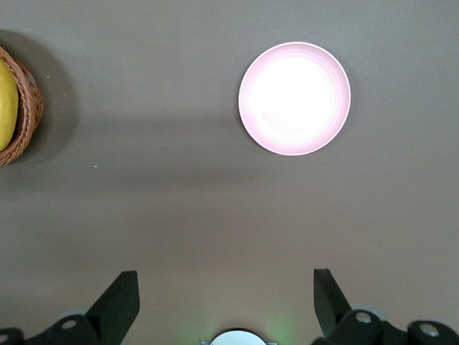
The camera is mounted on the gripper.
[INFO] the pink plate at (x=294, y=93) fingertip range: 43 cm.
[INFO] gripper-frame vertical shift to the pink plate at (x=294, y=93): 15 cm up.
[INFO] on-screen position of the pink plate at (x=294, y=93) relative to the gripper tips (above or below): Above.
